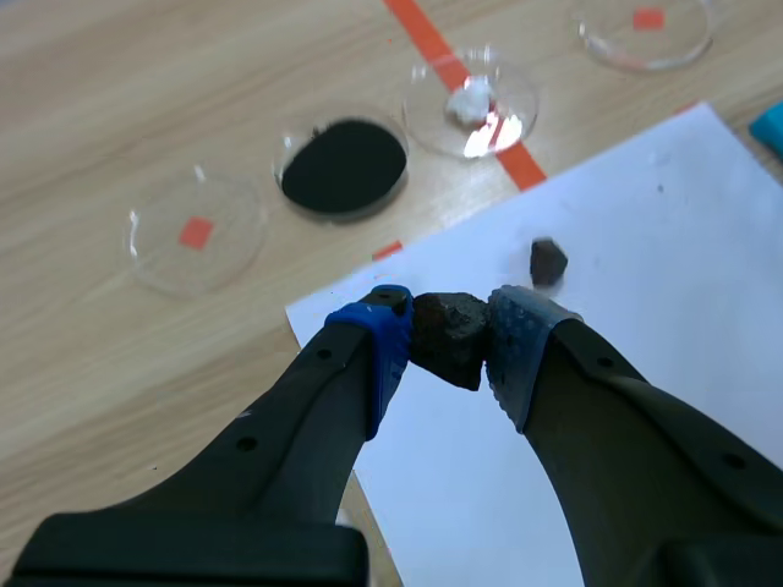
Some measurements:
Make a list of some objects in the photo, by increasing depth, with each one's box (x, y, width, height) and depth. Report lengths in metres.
1. blue object: [325, 285, 89, 155], 0.131 m
2. white paper sheet: [288, 105, 495, 482], 0.277 m
3. clear petri dish: [126, 165, 141, 132], 0.307 m
4. black powder: [281, 120, 125, 95], 0.311 m
5. clear petri dish: [273, 103, 136, 120], 0.312 m
6. clear petri dish: [403, 48, 135, 111], 0.317 m
7. clear petri dish: [576, 0, 138, 71], 0.333 m

